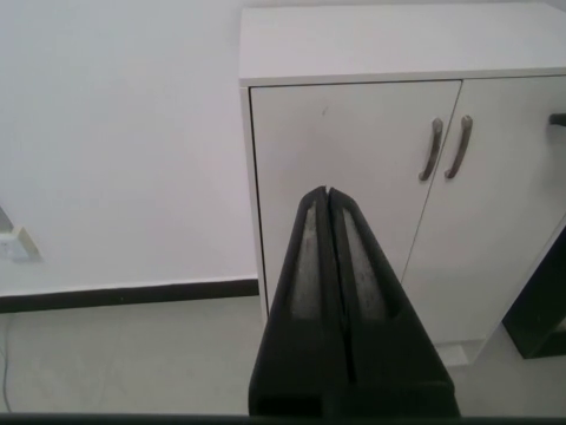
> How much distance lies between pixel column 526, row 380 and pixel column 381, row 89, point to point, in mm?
1018 millimeters.
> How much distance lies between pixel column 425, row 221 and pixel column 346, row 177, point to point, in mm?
186 millimeters.
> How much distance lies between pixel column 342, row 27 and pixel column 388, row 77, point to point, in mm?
174 millimeters.
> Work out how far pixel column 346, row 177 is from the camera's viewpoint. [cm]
56.8 centimeters.
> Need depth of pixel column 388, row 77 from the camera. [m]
0.468 meters.
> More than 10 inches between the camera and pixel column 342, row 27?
Yes.
